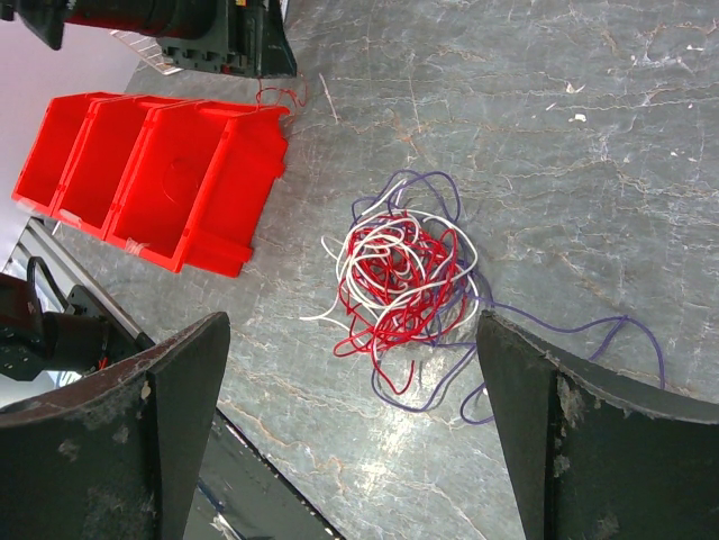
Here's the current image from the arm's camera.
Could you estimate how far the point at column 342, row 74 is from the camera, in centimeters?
42.8
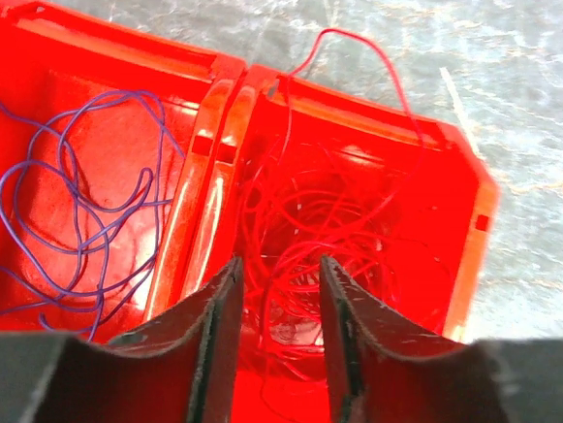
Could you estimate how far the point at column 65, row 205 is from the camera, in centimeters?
21.6
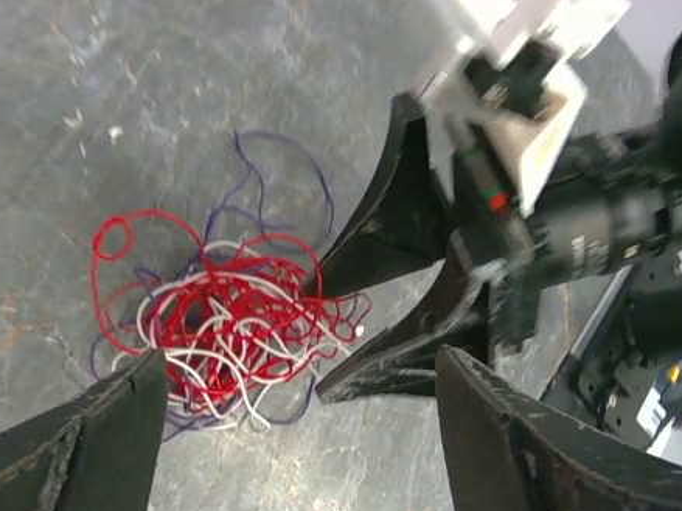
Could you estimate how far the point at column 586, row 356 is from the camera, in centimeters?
51.2
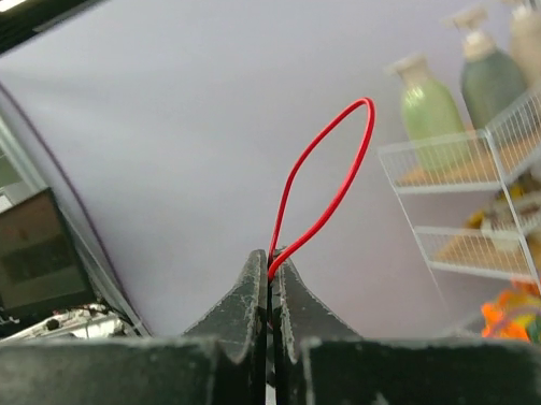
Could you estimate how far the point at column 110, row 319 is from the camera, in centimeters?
83.8
